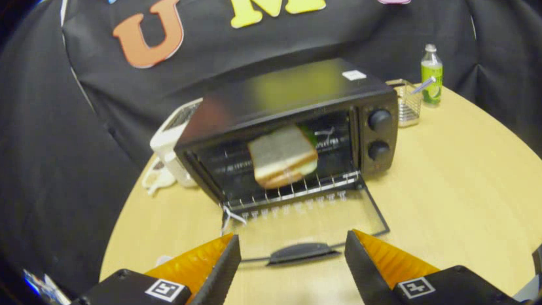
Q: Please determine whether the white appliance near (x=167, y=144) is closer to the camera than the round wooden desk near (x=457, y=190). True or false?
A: false
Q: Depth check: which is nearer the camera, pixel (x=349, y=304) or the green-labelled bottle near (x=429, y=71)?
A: pixel (x=349, y=304)
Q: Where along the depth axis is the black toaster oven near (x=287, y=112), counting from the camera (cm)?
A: 27.3
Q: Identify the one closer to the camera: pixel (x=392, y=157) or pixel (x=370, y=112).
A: pixel (x=370, y=112)
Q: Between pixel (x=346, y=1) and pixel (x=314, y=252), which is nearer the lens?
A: pixel (x=314, y=252)
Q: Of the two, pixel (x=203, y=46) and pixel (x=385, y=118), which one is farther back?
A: pixel (x=203, y=46)
